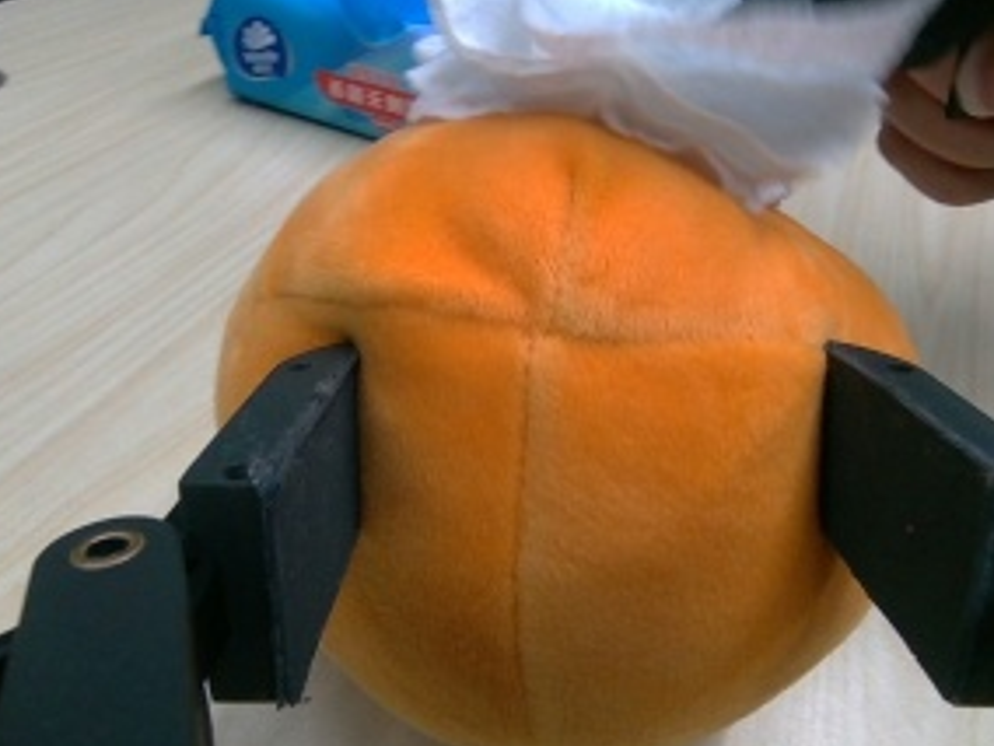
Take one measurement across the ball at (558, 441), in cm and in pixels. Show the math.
Real size ≈ 7.7 cm
Edge pixels: (414, 722), (696, 174)
Size in pixels = √((696 − 414)² + (722 − 174)²) = 616 px
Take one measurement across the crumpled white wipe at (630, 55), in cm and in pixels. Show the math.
Real size ≈ 6.8 cm
Edge pixels: (437, 23), (882, 97)
Size in pixels = √((882 − 437)² + (97 − 23)²) = 451 px
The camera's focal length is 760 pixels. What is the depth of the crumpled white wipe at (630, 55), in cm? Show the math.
Depth = focal length × real size ÷ size in pixels = 760 × 6.8 ÷ 451 = 11.5 cm
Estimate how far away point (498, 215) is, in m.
0.088
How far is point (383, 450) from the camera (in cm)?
8.8
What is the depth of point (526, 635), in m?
0.082
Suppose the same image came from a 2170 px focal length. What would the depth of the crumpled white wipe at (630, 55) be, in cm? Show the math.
Depth = focal length × real size ÷ size in pixels = 2170 × 6.8 ÷ 451 = 32.7 cm
